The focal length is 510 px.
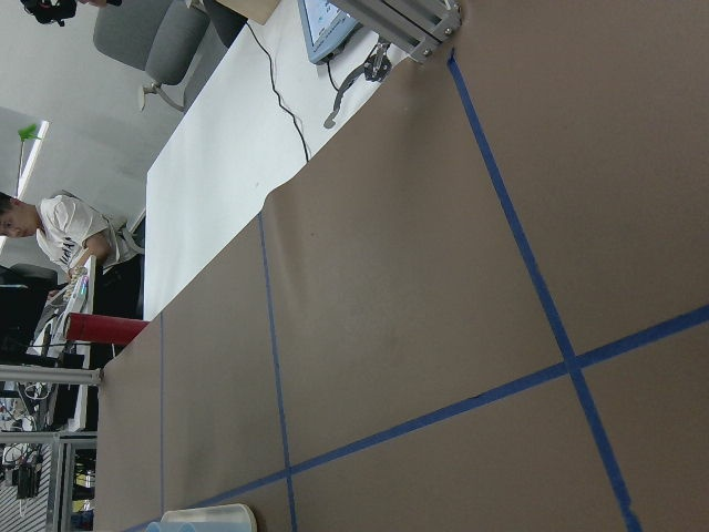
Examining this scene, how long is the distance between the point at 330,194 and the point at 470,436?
0.362m

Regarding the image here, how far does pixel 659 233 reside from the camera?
14.33 inches

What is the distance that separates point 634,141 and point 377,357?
32.0cm

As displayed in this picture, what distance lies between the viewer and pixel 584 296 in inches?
15.61

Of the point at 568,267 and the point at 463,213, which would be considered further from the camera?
the point at 463,213

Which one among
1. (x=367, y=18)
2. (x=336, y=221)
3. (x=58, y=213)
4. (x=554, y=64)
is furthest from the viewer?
(x=58, y=213)

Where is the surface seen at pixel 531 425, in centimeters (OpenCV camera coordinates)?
(14.0, 12.9, 41.1)

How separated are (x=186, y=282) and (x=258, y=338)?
0.579m

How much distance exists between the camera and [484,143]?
49.9 centimetres

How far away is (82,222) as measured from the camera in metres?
2.325

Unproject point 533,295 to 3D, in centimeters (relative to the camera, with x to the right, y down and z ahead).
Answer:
(14.9, 2.6, 43.0)

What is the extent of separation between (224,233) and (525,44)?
2.700 feet

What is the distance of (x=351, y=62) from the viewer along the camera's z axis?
0.887m

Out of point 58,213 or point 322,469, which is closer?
point 322,469

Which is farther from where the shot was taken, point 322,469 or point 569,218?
point 322,469

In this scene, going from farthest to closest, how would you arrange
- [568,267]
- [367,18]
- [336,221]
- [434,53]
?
[336,221], [434,53], [367,18], [568,267]

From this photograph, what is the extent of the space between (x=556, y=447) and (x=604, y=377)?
6.6cm

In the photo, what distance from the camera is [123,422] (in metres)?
1.127

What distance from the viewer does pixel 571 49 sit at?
1.460 ft

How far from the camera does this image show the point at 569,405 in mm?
390

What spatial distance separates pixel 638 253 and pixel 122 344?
3.867 feet

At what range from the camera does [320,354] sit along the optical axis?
636 mm

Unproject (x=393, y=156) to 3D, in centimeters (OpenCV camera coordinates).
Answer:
(4.4, -12.6, 59.9)
